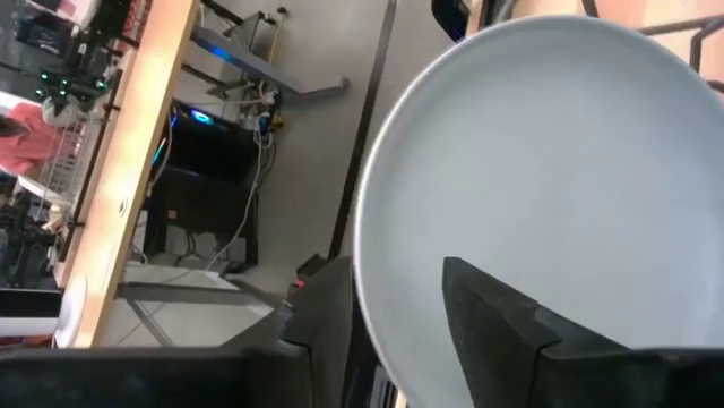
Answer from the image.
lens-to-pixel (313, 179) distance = 1.87 metres.
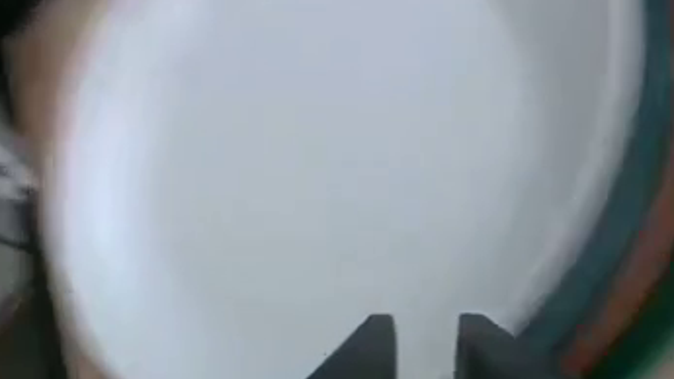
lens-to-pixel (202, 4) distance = 0.22 metres.
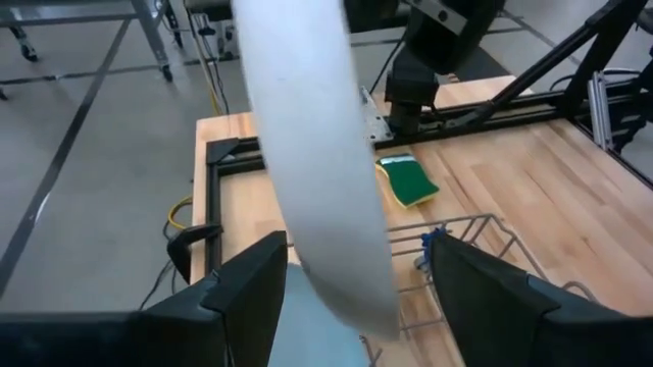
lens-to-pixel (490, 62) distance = 2.42 metres.
